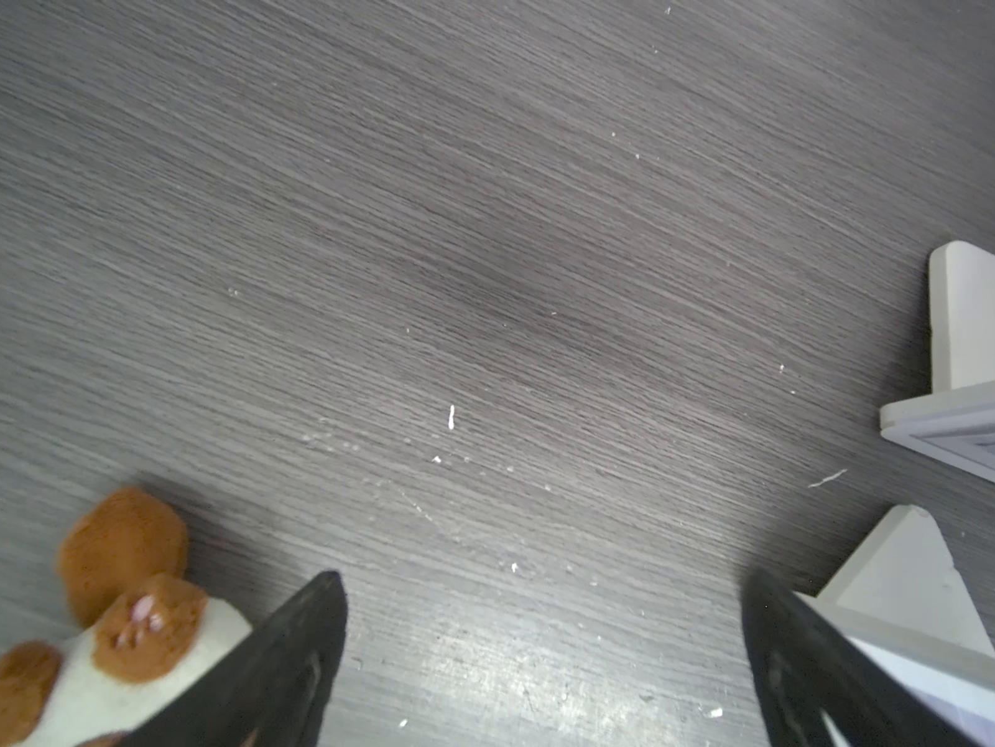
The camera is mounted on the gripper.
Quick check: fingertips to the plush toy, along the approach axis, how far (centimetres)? 0.7 centimetres
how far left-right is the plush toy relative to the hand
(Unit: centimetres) 13.9 centimetres left
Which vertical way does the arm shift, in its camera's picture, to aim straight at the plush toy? down
